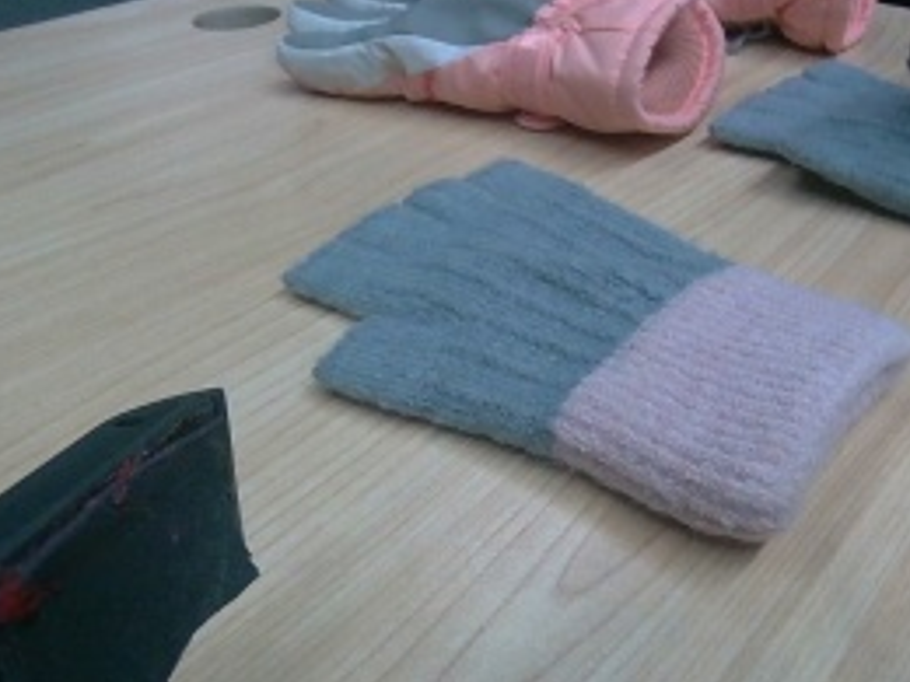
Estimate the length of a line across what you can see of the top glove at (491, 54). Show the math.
Real size ≈ 19.2 cm
Edges: (278, 54), (722, 54)
Size in pixels = 722 − 278 = 444 px
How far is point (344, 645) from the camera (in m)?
0.138
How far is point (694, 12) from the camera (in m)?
0.297
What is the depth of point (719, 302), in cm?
18.8
